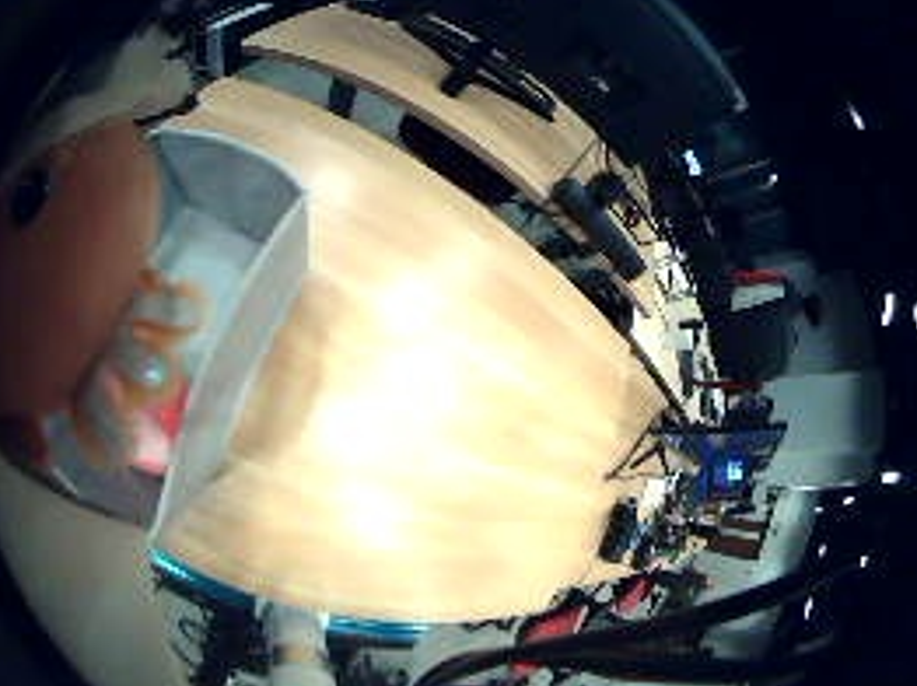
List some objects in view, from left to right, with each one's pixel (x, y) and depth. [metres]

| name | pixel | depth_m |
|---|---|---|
| gray storage bin | [229, 208] | 0.240 |
| wooden desk | [435, 421] | 0.377 |
| black office chair | [446, 155] | 0.700 |
| black office chair | [600, 288] | 1.333 |

